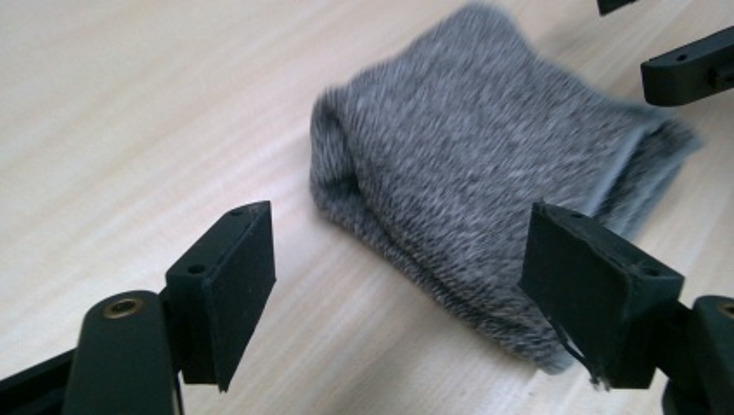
Seen from the camera, the towel at pixel (485, 173) lies at a depth of 15.8 centimeters.
Seen from the camera, point (68, 158) lies at a depth of 17.3 centimeters.
The image puts point (611, 180) at a depth of 16.4 centimeters.
Point (270, 132) appears at a camera distance of 19.0 centimeters.
The image puts point (321, 192) at a depth of 16.5 centimeters.
Comparing how far point (56, 279) and point (589, 80) are from the camera, the nearer is point (56, 279).
